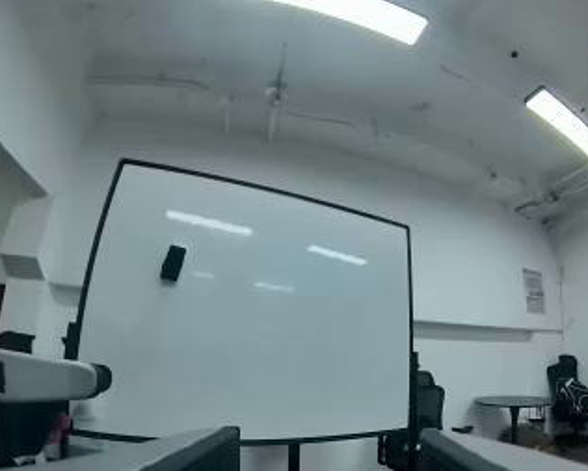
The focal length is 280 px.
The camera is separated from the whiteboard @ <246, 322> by 0.884 meters.
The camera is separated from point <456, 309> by 2.540 meters.
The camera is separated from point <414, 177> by 3.078 meters.
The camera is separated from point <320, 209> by 1.142 meters.
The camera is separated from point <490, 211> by 3.189 meters.
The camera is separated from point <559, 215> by 3.249 meters.
